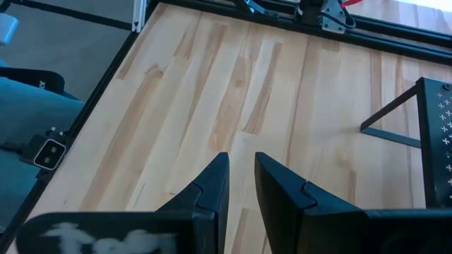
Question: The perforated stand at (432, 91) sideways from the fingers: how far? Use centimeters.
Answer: For the perforated stand at (432, 91): 25.0 centimetres to the right.

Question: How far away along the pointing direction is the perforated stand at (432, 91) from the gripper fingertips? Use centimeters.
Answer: The perforated stand at (432, 91): 18.8 centimetres.

